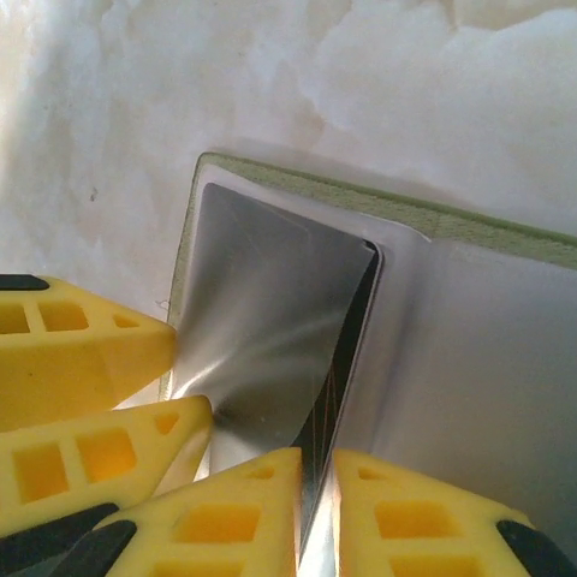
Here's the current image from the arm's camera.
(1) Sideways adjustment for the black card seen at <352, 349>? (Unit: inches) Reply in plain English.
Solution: Around 0.3in right.
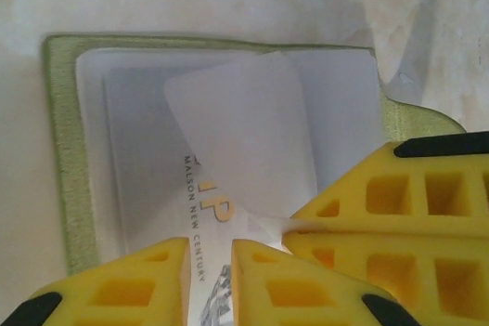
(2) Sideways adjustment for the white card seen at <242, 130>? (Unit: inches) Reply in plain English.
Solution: Around 0.4in right.
